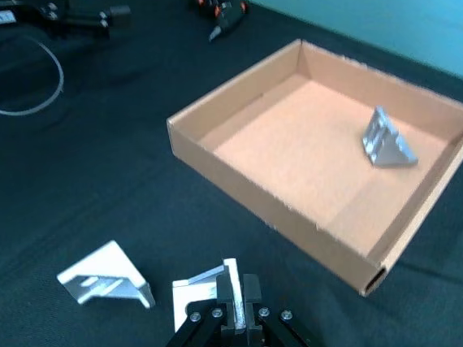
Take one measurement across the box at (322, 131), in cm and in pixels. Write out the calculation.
Physical span ≈ 20.5 cm
Edges: (243, 72), (428, 210)
Span in the image = √((428 − 243)² + (210 − 72)²) = 231 px
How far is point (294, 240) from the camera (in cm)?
24.1
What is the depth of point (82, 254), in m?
0.241
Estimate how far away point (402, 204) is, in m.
0.264
